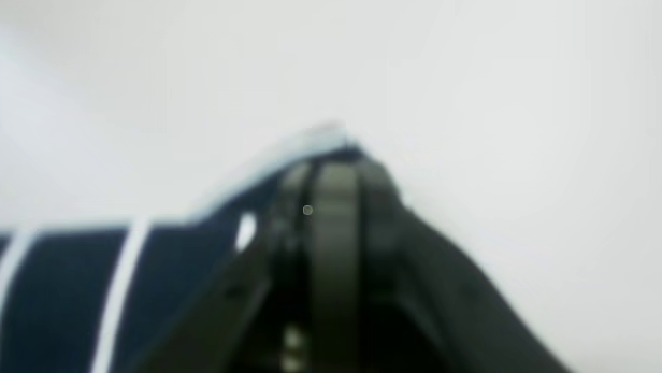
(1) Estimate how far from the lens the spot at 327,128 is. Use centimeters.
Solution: 22.0
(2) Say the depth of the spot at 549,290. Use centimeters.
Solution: 17.4
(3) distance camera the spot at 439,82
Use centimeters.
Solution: 21.6
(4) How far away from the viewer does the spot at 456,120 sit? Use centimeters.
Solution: 20.7
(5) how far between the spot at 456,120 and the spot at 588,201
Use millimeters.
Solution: 52
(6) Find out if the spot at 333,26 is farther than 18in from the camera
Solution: no
